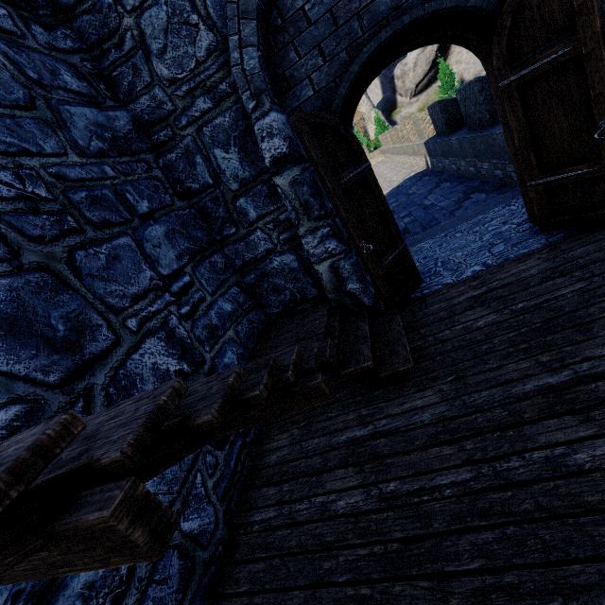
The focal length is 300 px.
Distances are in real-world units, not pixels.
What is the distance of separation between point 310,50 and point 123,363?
3762mm

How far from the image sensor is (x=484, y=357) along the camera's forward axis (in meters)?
2.64

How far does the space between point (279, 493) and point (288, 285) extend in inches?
99.6

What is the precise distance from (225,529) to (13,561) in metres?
2.18

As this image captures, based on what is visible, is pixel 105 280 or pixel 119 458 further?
pixel 105 280

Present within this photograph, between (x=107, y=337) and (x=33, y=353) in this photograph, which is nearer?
(x=33, y=353)

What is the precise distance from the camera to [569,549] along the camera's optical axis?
1.43 metres

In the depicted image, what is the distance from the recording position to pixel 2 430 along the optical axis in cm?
156

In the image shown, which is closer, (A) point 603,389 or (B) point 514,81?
(A) point 603,389

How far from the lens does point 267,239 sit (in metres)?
4.03

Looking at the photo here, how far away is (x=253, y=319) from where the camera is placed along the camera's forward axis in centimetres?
421

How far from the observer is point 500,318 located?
2.94m

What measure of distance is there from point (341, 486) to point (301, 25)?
4.57 metres

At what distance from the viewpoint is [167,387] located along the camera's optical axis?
1.12 m

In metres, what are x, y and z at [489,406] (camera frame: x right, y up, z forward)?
(1.38, -0.77, 2.24)

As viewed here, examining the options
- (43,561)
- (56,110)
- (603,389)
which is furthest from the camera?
(56,110)

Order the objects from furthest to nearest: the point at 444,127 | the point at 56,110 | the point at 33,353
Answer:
1. the point at 444,127
2. the point at 56,110
3. the point at 33,353

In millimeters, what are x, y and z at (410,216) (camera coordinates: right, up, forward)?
(2756, 2179, 7703)

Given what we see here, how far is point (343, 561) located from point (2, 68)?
439cm

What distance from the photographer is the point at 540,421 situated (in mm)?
1972

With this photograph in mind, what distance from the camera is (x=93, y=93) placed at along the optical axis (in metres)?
3.21

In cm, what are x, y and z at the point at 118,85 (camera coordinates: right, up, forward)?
(-206, 243, 339)

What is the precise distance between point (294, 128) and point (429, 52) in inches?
2567
